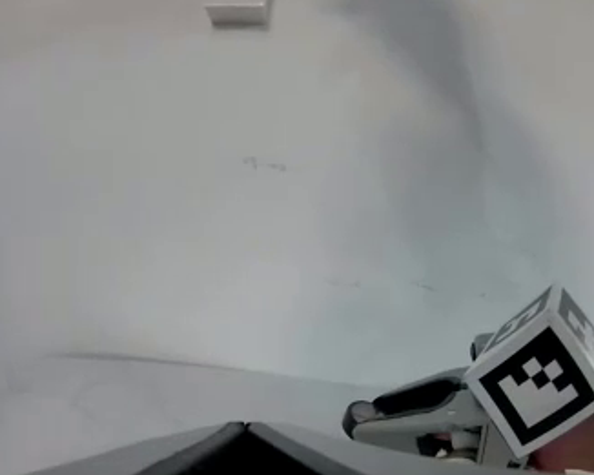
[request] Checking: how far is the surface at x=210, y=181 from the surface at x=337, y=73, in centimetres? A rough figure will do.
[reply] 25 cm
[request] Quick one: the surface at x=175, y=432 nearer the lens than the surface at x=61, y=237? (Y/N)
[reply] Y
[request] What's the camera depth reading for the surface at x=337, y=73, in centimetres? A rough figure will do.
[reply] 40 cm
